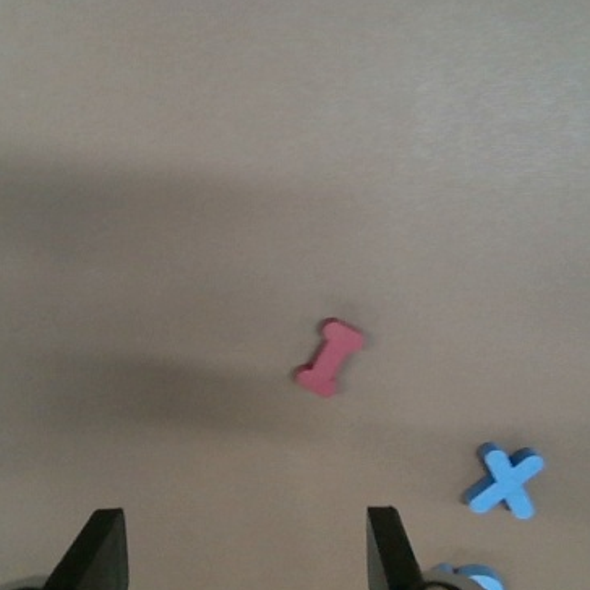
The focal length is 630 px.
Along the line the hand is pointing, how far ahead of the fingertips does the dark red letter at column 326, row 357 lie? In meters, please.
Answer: 0.098
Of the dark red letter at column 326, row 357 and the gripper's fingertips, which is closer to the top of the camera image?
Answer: the dark red letter at column 326, row 357
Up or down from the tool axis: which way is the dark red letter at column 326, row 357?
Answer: up
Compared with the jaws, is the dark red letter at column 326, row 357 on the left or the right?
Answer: right
